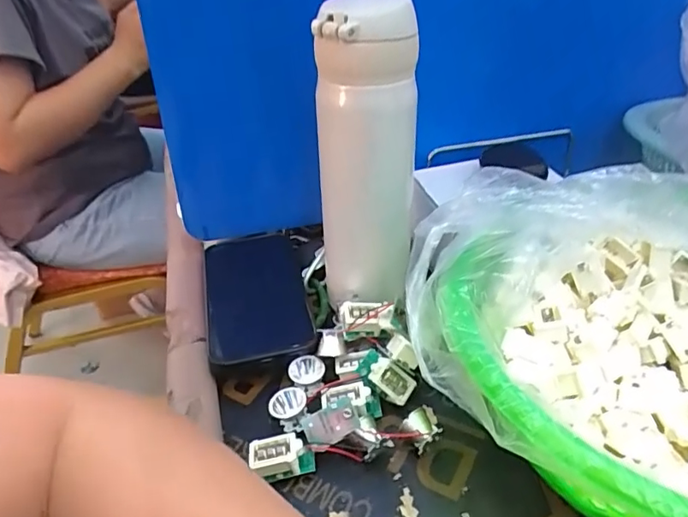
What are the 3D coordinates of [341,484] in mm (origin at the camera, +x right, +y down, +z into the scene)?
(-2, 125, 301)

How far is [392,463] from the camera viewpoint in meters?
0.311

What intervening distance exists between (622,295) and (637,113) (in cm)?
25.6

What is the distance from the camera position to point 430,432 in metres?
0.306

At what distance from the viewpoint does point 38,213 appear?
0.879 m

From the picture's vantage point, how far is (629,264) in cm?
34.4

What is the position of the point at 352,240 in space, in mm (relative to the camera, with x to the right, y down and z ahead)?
(6, -14, 405)

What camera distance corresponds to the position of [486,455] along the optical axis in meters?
0.313

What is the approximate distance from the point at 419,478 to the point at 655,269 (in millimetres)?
189

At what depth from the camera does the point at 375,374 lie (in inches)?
13.08

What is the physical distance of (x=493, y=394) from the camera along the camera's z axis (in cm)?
22.9

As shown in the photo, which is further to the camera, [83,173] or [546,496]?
[83,173]

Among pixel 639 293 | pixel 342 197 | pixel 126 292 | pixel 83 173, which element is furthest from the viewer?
pixel 126 292

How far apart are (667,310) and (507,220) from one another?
130 mm

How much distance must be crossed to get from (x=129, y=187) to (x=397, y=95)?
2.444 ft

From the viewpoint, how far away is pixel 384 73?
31.0 cm

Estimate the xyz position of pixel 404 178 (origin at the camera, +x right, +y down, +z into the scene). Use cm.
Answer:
(4.0, -5.4, 36.3)

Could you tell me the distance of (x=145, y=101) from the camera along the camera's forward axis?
5.241ft

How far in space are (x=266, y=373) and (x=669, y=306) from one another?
0.835ft

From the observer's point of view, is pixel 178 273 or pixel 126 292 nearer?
pixel 178 273

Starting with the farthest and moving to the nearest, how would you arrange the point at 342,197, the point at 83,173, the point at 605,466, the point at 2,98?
the point at 83,173, the point at 2,98, the point at 342,197, the point at 605,466

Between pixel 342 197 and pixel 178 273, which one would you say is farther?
pixel 178 273
